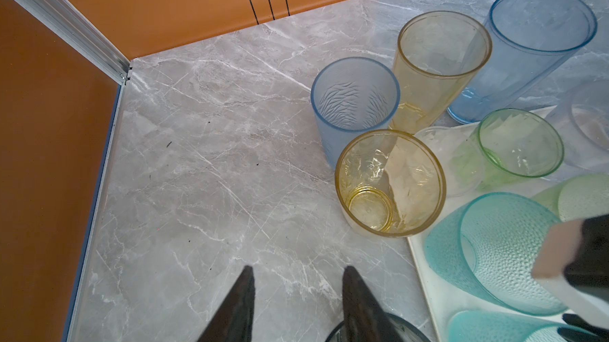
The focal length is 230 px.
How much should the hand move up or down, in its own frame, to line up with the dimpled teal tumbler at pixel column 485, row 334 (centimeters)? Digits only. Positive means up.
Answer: -11.7
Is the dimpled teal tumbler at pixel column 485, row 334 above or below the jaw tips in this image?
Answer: below
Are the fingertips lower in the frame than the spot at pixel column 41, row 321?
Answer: no
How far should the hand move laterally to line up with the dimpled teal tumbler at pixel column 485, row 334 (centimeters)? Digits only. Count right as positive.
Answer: 15.0
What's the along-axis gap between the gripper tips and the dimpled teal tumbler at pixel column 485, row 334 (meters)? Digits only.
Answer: 0.038
